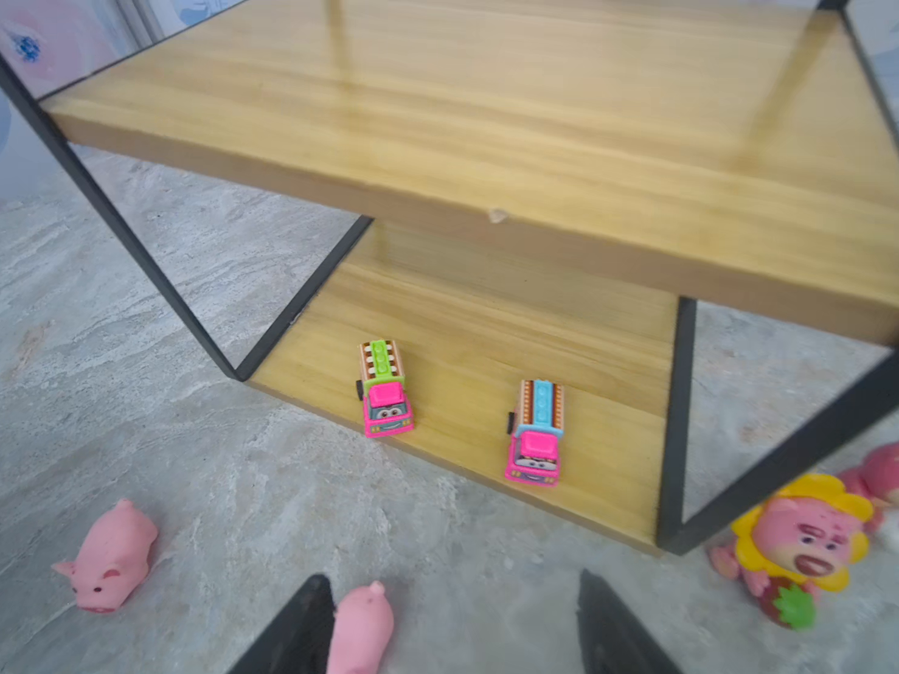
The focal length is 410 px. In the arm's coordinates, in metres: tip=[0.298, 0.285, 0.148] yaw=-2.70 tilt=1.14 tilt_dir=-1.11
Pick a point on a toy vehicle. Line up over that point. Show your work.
Toy vehicle: pixel (531, 467)
Spot straight below the gripper: (460, 658)
Error right in the picture ≈ 0.041 m
Error up in the picture ≈ 0.079 m
Picture right, in the arm's axes = (cos(yaw), sin(yaw)) = (cos(-2.70), sin(-2.70)) = (-0.904, -0.427)
Picture up, in the arm's axes = (-sin(yaw), cos(yaw)) = (0.427, -0.904)
Move = error right · picture right + error up · picture up = 0.041 · (-0.904, -0.427) + 0.079 · (0.427, -0.904) = (-0.003, -0.089) m
Target = tip + move = (0.298, 0.285) + (-0.003, -0.089) = (0.295, 0.196) m
Length of the move = √((-0.003)² + (-0.089)²) = 0.089 m
Lined up before the move (within 0.02 m)? 0.089 ≥ 0.02, so no
